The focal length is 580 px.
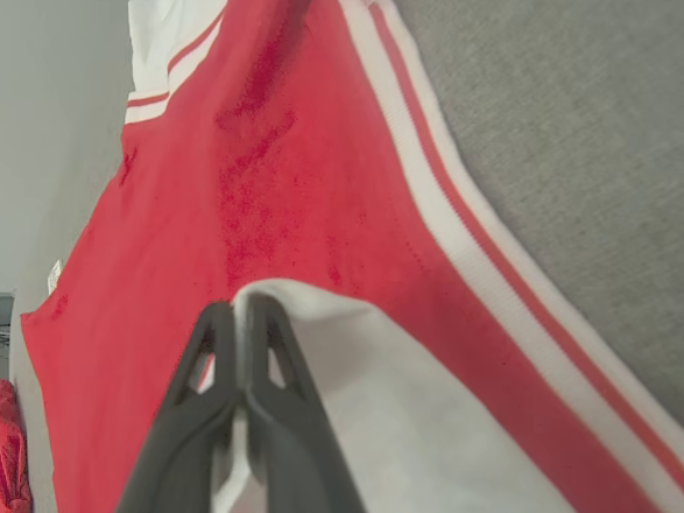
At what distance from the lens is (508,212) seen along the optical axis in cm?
13.6

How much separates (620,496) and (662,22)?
8.8cm

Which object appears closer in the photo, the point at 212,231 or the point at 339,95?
the point at 339,95

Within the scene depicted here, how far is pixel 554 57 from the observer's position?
5.15 inches

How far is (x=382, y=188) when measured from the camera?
6.35 inches

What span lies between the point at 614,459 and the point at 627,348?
0.069ft

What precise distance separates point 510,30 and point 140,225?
0.218 meters

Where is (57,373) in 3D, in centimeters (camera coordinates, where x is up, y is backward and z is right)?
(-8.8, -39.9, -21.2)

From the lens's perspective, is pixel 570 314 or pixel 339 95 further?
pixel 339 95

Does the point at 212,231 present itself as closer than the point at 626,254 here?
No

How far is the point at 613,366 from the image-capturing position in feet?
0.387

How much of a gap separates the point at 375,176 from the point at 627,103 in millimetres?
63

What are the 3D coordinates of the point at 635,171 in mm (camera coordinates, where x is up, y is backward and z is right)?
(16, -118, 54)

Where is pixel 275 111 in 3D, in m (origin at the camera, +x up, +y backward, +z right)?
(0.050, -0.197, -0.023)

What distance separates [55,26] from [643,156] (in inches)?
27.15

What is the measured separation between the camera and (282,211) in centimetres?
19.3

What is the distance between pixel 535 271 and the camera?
0.130m

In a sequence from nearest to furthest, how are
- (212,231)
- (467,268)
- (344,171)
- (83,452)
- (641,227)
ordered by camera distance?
(641,227) < (467,268) < (344,171) < (212,231) < (83,452)

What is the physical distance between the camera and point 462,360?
139mm

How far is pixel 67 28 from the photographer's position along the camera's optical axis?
636 mm

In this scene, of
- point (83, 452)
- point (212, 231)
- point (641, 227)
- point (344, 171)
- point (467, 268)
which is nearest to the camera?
point (641, 227)

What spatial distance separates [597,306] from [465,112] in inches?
2.14

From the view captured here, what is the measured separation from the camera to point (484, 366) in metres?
0.136
